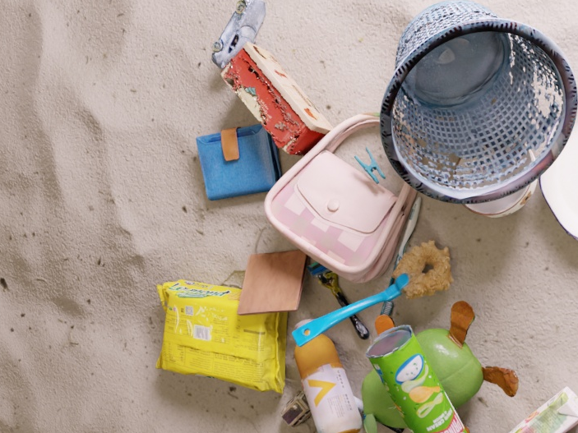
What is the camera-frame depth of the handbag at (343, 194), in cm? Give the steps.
Edges: (271, 224), (379, 118)
Real size across the view: about 22.1 cm
Size in the image = sqrt((379 - 271)^2 + (224 - 118)^2) = 151 px
Focal length: about 750 px
Depth = focal length * real size / size in the image = 750 * 22.1 / 151 = 109.8 cm
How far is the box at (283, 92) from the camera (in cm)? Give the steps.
Edges: (236, 53), (313, 145)
Real size across the view: about 17.8 cm
Size in the image = sqrt((313 - 236)^2 + (145 - 53)^2) = 120 px
Depth = focal length * real size / size in the image = 750 * 17.8 / 120 = 111.2 cm
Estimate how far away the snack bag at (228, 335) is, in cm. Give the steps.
Edges: (162, 334), (287, 334)
Real size across the view: about 20.2 cm
Size in the image = 287 - 162 = 125 px
Depth = focal length * real size / size in the image = 750 * 20.2 / 125 = 121.2 cm
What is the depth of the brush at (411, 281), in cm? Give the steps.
Edges: (291, 333), (451, 270)
Real size across the view: about 24.2 cm
Size in the image = sqrt((451 - 291)^2 + (333 - 270)^2) = 172 px
Depth = focal length * real size / size in the image = 750 * 24.2 / 172 = 105.5 cm
